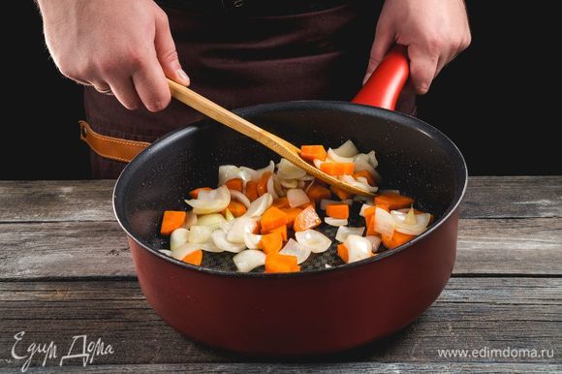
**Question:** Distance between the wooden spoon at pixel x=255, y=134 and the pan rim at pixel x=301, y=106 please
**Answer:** roughly 6.1 centimeters

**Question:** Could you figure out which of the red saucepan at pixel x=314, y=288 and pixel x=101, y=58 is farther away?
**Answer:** pixel x=101, y=58

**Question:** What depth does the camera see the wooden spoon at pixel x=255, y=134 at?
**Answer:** roughly 77.0 centimeters

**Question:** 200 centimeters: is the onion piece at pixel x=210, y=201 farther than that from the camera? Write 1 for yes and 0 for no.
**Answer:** 0

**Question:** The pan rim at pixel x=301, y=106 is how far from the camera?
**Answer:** roughly 81.1 centimeters

